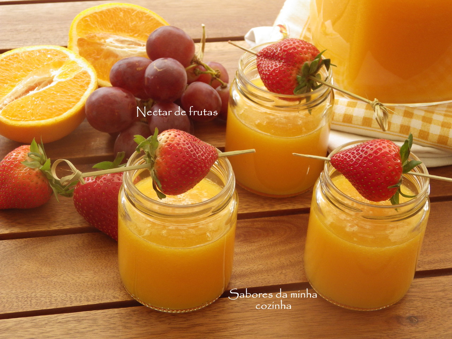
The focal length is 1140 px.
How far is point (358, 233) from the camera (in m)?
0.617
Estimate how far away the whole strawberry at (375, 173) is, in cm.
59.0
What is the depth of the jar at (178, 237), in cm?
64.0
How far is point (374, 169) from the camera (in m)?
0.572
